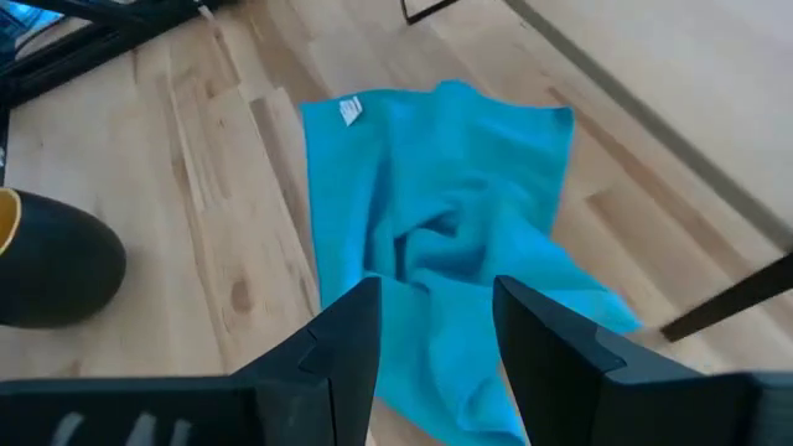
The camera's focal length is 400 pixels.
Along the gripper's pointing direction, the crumpled teal cloth at pixel <435, 248> lies ahead of the fingertips by 18.1 centimeters.
